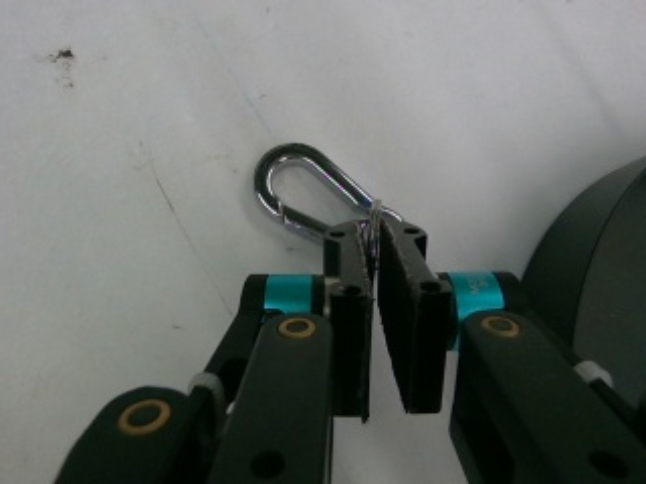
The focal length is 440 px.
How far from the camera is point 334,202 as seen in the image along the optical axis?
0.126 meters

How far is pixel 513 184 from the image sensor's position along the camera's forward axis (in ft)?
0.440

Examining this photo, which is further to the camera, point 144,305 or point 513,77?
point 513,77

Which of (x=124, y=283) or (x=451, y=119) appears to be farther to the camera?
(x=451, y=119)

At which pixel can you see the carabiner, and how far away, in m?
(301,186), 0.126 m

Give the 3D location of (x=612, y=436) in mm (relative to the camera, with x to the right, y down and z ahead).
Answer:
(31, 21, 47)

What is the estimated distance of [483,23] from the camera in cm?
14.4

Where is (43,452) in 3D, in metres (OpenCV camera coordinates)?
(-0.069, 0.052, 0.107)

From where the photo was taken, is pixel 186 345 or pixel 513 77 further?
pixel 513 77

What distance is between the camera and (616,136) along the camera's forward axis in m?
0.141

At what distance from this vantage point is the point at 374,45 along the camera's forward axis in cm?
13.8

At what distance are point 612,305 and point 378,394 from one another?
7.5 cm

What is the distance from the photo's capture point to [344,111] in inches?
5.21

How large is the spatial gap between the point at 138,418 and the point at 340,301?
0.035 metres

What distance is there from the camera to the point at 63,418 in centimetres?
10.9

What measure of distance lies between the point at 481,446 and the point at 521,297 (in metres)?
0.029

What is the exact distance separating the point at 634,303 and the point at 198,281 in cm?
12.8

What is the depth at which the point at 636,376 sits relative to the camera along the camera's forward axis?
126mm
